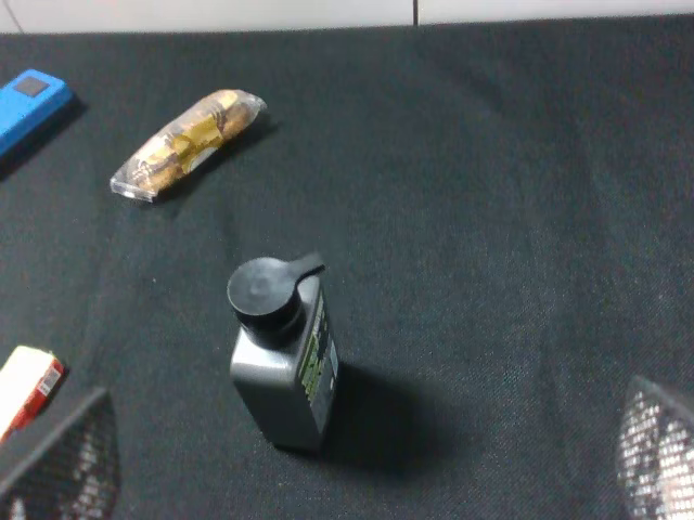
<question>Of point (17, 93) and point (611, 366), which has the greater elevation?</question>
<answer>point (17, 93)</answer>
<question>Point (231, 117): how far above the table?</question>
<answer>24 mm</answer>
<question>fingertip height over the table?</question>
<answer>270 mm</answer>
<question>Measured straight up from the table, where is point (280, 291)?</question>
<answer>134 mm</answer>
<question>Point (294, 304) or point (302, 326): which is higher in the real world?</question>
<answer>point (294, 304)</answer>
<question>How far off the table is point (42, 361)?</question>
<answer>15 mm</answer>
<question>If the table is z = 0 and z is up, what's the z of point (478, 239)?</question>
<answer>0 mm</answer>
